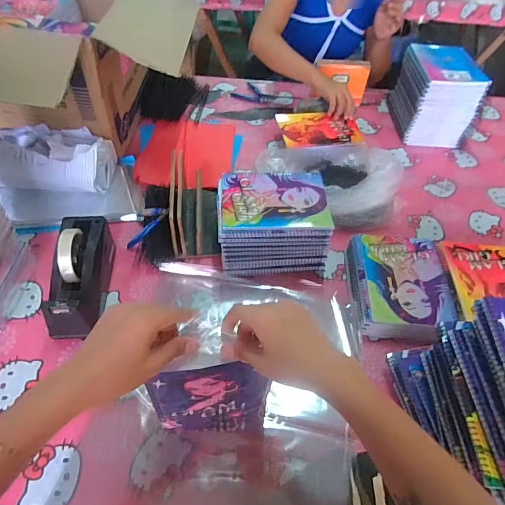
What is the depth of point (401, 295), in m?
0.689
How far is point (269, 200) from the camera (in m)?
0.712
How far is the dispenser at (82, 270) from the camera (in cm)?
65.4
